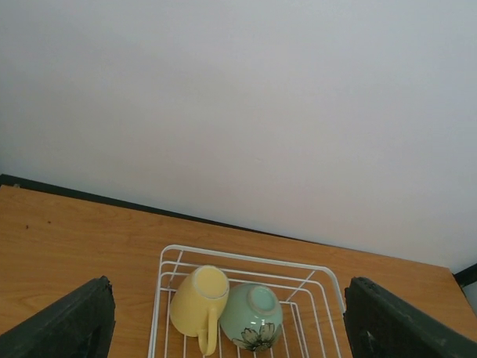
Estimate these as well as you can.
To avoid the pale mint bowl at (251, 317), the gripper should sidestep left.
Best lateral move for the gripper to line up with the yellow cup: left.
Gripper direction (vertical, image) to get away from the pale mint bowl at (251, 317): up.
